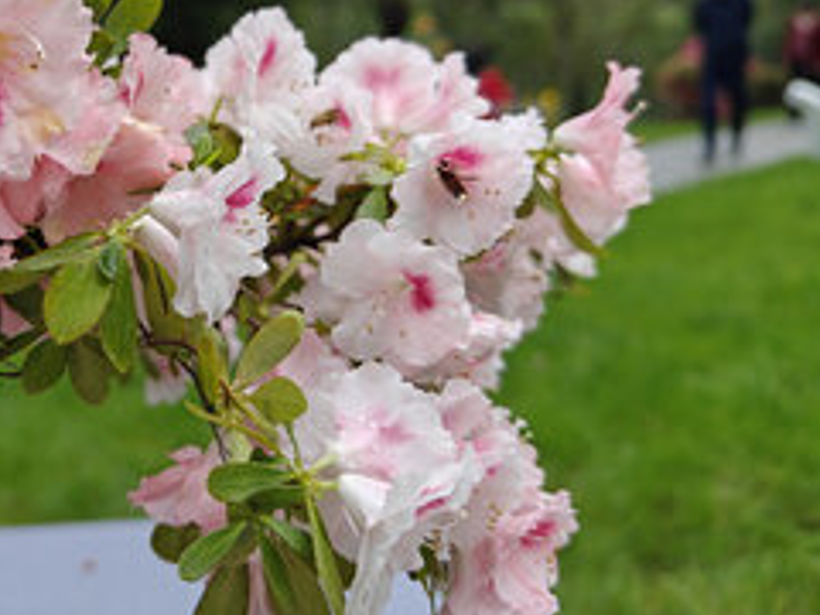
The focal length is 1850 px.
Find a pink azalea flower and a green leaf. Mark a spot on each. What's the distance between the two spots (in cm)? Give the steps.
Pink azalea flower: at (384, 473), depth ≈ 43.2 cm
Green leaf: at (326, 565), depth ≈ 42.1 cm
Difference in the image plane ≈ 2.4 cm
Depth difference = 43.2 - 42.1 = 1.1 cm
Total distance = √(difference in the image plane² + depth difference²) = √(2.4² + 1.1²) = 2.6 cm
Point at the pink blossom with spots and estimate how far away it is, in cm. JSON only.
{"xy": [5, 66], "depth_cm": 43.6}
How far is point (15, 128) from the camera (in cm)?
43.2
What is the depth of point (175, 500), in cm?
49.7
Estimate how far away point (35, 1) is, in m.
0.430
